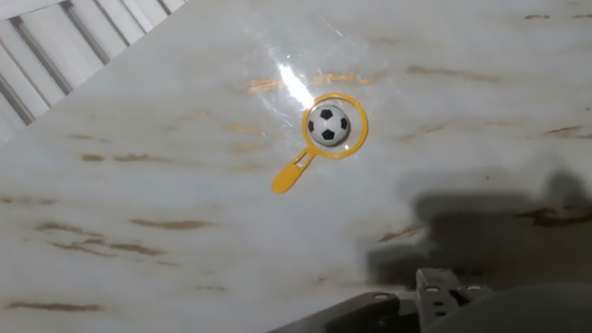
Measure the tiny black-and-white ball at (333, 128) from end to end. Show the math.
True size ≈ 3.6 cm
Endpoints: (310, 116), (347, 135)
Apparent size = √((347 - 310)² + (135 - 116)²) = 42 px
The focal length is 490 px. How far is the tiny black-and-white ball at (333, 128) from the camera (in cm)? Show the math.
Distance from the camera = focal length · true size / apparent size = 490 · 3.6 / 42 = 42.0 cm
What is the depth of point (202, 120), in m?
0.444
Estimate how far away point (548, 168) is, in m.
0.451
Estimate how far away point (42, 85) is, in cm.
44.1
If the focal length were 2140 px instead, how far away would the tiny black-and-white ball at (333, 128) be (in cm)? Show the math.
Distance from the camera = focal length · true size / apparent size = 2140 · 3.6 / 42 = 183.4 cm
